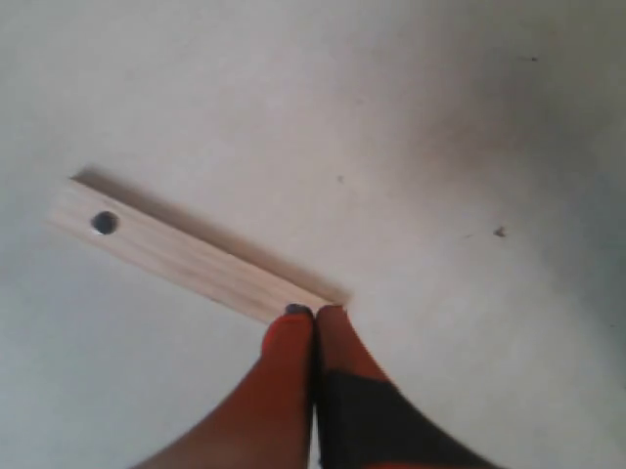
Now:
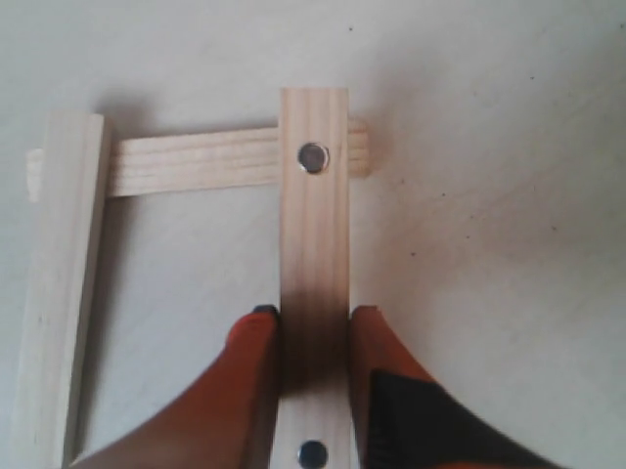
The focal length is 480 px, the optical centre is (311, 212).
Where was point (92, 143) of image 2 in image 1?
out of view
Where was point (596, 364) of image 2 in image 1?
[190, 98]
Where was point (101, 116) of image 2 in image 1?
out of view
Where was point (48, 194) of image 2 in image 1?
out of view
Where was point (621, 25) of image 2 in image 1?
out of view
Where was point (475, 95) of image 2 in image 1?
out of view
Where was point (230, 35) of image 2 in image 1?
out of view
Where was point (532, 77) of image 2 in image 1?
out of view
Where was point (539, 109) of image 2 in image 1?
out of view
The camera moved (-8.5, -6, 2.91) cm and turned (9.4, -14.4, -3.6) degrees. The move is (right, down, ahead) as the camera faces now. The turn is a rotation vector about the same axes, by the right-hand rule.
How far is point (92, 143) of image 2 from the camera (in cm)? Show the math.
Match in image 1: out of view, so can't triangulate
Estimated depth ≈ 14.8 cm
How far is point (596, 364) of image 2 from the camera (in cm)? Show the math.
Match in image 1: (190, 98)
Lens distortion: small
Without the rotation = (190, 98) rotated by (-9.4, 14.4, 3.6) degrees = (319, 178)
Disparity in x = 319 - 596 = -277 px
Pixels from centre = 319 - 311 = 8 px
Depth = (focal length · move right - pixels from centre · move ahead) / disparity = (480 · (-8.5) - 8 · 2.91) / (-277) = (-4080 - 23.28) / (-277) = -4103.28 / (-277) = 14.8 cm
